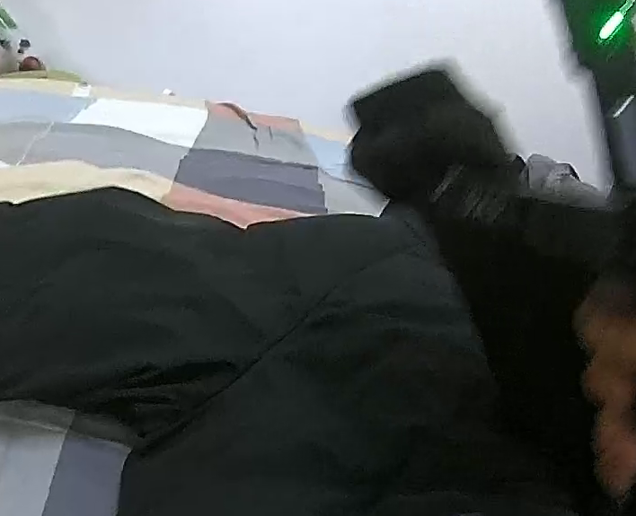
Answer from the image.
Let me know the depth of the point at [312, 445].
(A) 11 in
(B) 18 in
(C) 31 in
(A) 11 in
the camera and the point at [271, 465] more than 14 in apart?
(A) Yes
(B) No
(B) No
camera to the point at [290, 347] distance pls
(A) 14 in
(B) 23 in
(A) 14 in
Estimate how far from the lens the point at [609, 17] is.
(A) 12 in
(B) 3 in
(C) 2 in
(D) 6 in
(D) 6 in
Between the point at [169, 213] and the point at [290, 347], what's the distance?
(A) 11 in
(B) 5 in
(B) 5 in
